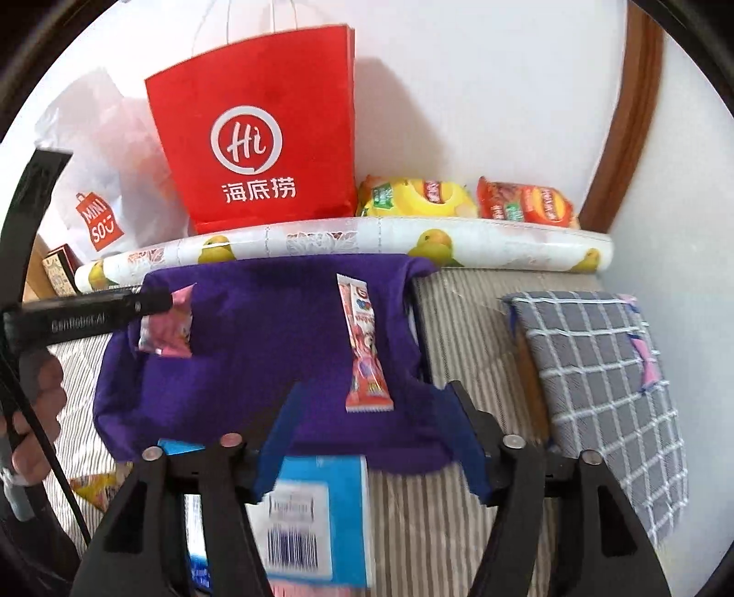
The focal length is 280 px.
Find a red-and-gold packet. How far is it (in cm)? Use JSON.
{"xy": [368, 394], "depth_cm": 22.8}
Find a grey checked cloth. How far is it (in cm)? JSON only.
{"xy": [587, 359], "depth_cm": 22.6}
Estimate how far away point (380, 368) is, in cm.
24.1
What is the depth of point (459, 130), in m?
0.349
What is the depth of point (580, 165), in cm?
36.8
